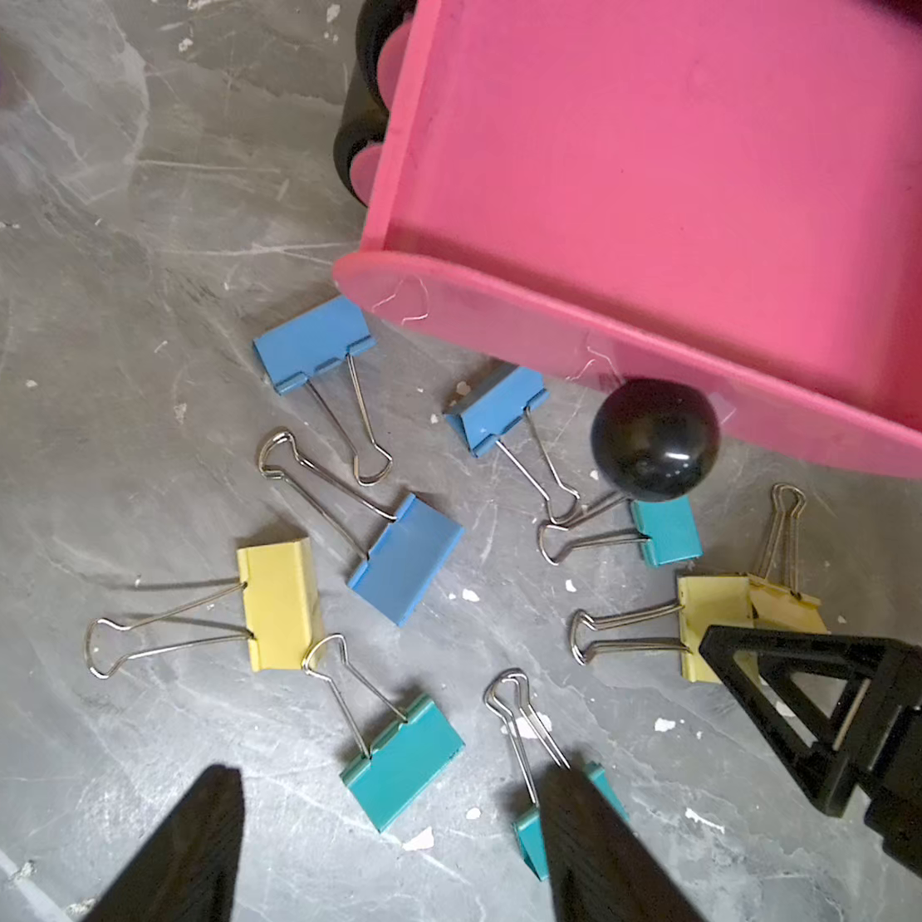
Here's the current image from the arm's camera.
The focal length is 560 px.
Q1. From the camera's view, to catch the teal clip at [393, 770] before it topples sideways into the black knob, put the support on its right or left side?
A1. right

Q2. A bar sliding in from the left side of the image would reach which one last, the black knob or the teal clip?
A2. the black knob

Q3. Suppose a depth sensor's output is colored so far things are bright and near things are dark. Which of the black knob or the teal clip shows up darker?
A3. the black knob

